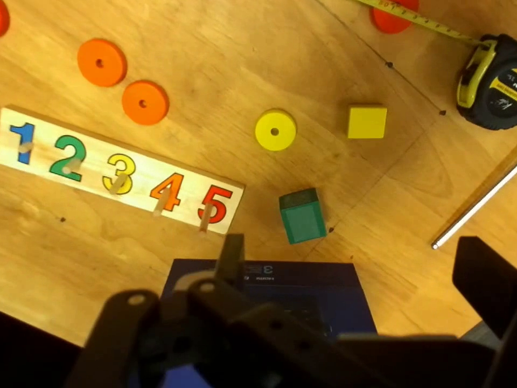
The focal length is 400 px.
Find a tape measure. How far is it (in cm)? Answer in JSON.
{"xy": [505, 87], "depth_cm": 31.2}
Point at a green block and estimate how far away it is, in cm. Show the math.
Position in the image: (304, 222)
Opposite edges: (296, 192), (308, 240)
Apparent size = sqrt((308 - 296)^2 + (240 - 192)^2) = 49 px
Actual size ≈ 4.8 cm
Distance from the camera = focal length * actual size / apparent size = 400 * 4.8 / 49 = 39.2 cm
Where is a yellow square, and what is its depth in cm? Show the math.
Position in the image: (367, 123)
Opposite edges: (348, 121), (385, 123)
Apparent size = sqrt((385 - 348)^2 + (123 - 121)^2) = 37 px
Actual size ≈ 3.3 cm
Distance from the camera = focal length * actual size / apparent size = 400 * 3.3 / 37 = 35.7 cm
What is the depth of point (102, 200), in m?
0.38
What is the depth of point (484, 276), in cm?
13.8
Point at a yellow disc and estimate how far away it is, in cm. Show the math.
Position in the image: (276, 143)
Opposite edges: (254, 130), (296, 130)
Apparent size = 296 - 254 = 42 px
Actual size ≈ 3.6 cm
Distance from the camera = focal length * actual size / apparent size = 400 * 3.6 / 42 = 34.3 cm
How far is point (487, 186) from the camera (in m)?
0.39
